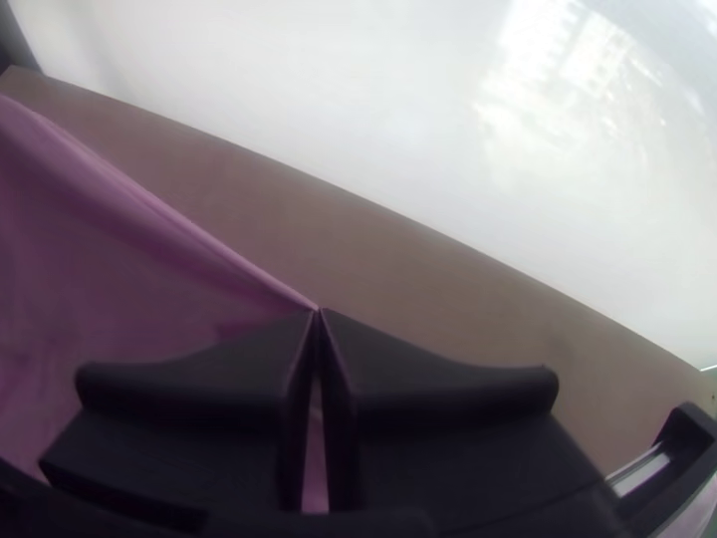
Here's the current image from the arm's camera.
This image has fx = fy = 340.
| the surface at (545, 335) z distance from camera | 22.3cm |
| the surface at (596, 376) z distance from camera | 21.5cm |
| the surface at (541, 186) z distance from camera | 29.7cm |
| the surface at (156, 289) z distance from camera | 21.1cm |
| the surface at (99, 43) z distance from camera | 35.2cm |
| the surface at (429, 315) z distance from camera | 22.2cm |
